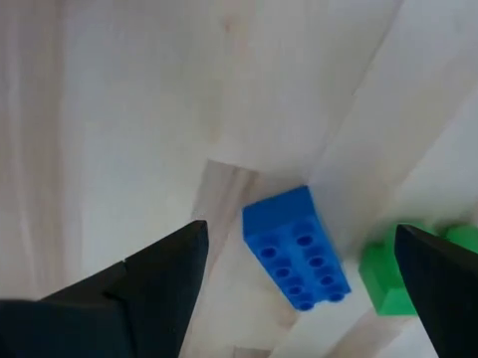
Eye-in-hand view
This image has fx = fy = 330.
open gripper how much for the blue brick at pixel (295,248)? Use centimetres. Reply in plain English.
Width-wise, the blue brick at pixel (295,248) comes in at 3.1 cm.
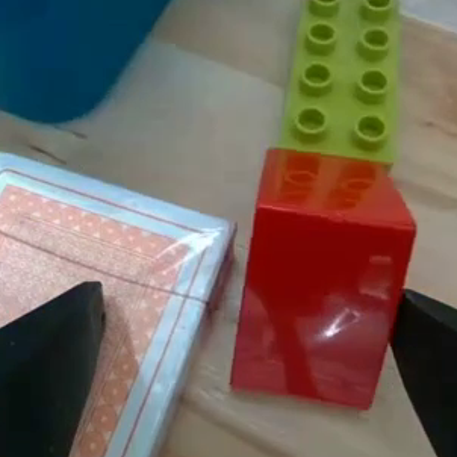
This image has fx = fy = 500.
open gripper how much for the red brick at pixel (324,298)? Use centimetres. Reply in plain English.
Width-wise, the red brick at pixel (324,298) comes in at 3.0 cm.
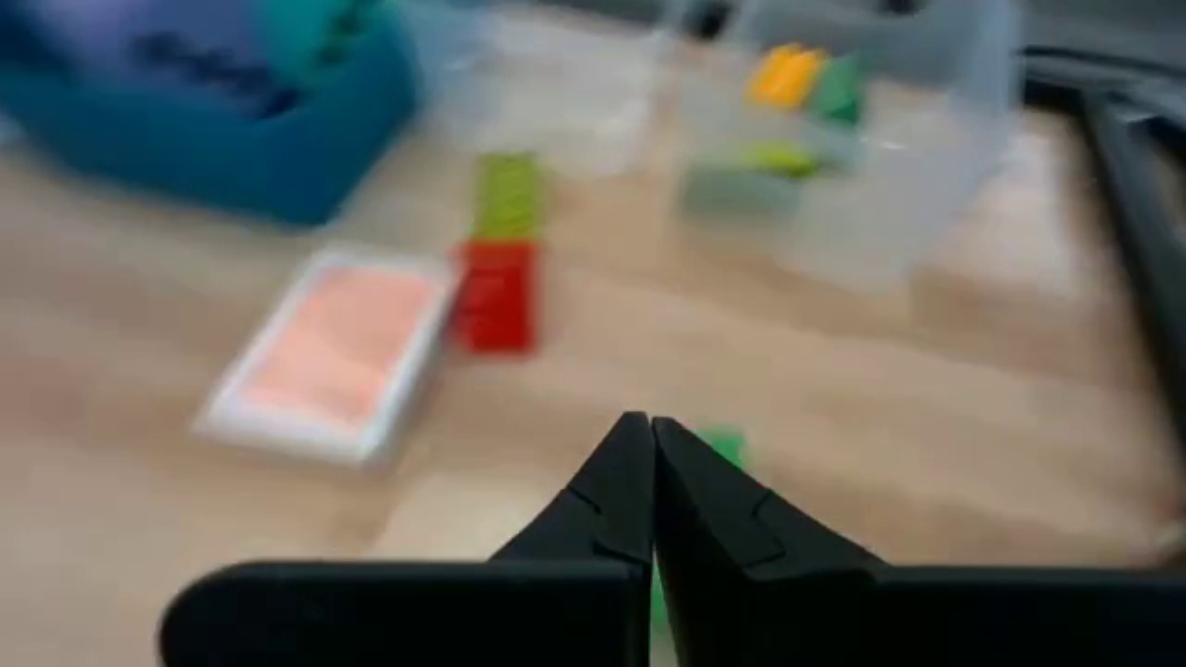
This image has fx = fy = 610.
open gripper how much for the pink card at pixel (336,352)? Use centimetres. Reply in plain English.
Width-wise, the pink card at pixel (336,352) comes in at 6.9 cm.
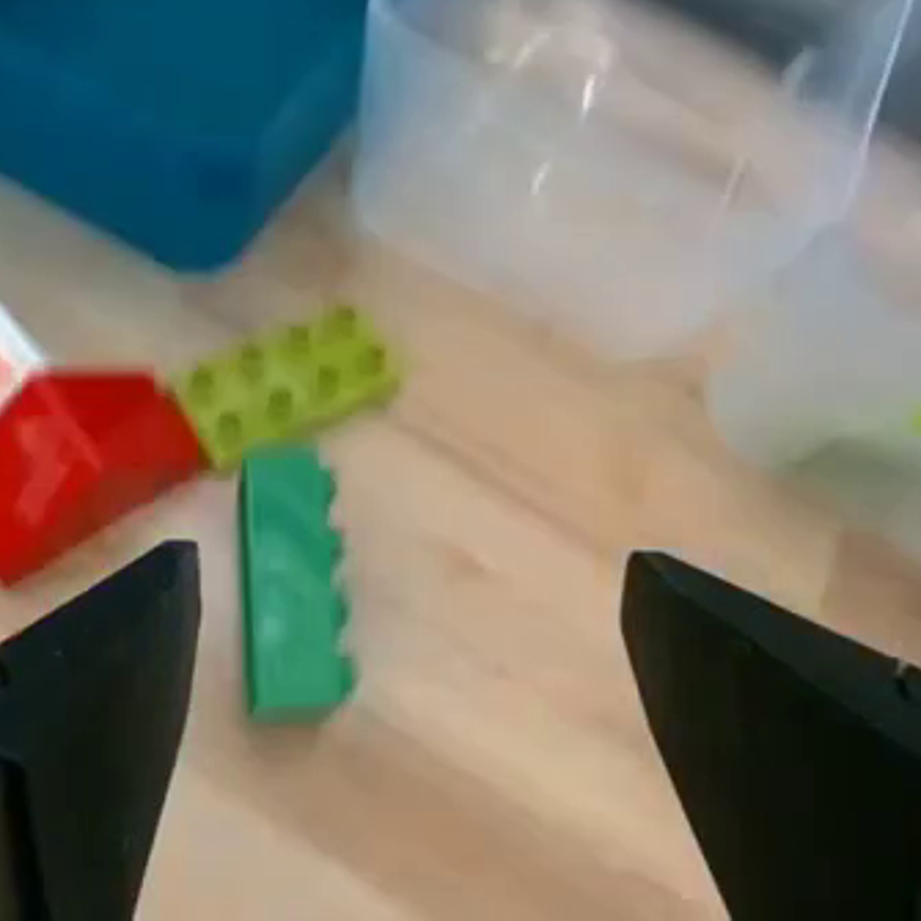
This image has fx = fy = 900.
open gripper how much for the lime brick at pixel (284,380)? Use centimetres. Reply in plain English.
Width-wise, the lime brick at pixel (284,380) comes in at 3.4 cm.
